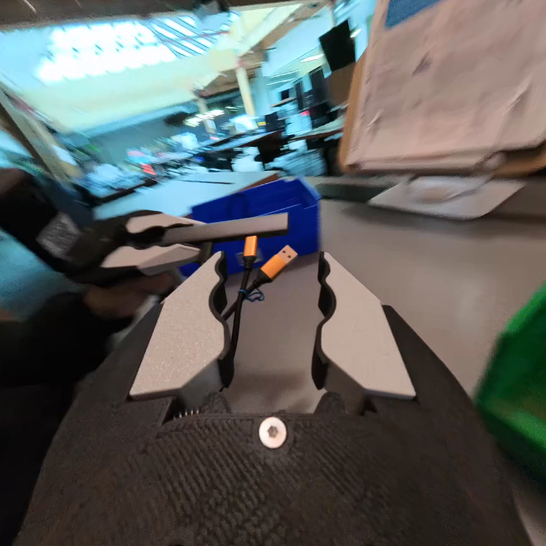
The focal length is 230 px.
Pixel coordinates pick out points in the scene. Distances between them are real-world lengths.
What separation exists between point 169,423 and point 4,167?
0.268 meters

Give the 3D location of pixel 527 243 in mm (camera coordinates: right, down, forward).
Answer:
(350, -40, 315)

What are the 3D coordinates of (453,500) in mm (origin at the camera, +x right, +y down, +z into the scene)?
(32, 41, 41)

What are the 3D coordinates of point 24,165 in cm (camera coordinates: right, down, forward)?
(-451.9, -195.3, 416.8)

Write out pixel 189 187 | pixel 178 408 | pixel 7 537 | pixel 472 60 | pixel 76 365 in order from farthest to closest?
1. pixel 189 187
2. pixel 472 60
3. pixel 76 365
4. pixel 7 537
5. pixel 178 408

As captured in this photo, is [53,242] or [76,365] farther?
[76,365]

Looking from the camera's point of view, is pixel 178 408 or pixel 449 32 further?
pixel 449 32

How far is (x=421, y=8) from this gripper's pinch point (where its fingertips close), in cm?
52.2

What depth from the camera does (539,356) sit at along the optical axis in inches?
7.22

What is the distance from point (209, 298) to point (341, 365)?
0.055 metres

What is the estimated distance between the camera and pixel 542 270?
0.276 meters

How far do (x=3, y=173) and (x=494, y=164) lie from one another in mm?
540

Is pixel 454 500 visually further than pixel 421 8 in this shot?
No

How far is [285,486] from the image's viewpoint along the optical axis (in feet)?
0.138

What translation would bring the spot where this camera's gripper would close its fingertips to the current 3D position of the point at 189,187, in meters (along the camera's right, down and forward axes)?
(-0.481, -0.480, 1.173)

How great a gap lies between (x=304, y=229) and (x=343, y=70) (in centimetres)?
195.6

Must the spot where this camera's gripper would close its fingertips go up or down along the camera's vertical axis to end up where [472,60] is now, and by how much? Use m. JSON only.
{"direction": "up", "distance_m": 0.289}

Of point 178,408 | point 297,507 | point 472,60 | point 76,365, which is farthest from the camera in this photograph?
point 472,60

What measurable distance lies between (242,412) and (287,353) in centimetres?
7.8

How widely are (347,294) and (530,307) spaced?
0.126 meters

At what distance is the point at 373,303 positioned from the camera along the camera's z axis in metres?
0.091

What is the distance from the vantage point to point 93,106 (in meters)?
4.523

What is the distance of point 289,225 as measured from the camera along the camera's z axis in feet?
1.303

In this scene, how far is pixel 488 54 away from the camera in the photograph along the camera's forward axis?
12.40 inches

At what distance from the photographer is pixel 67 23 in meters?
3.480

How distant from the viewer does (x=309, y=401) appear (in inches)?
8.75

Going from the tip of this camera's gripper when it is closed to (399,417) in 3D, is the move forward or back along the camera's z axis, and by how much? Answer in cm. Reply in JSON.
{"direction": "back", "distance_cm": 9.7}
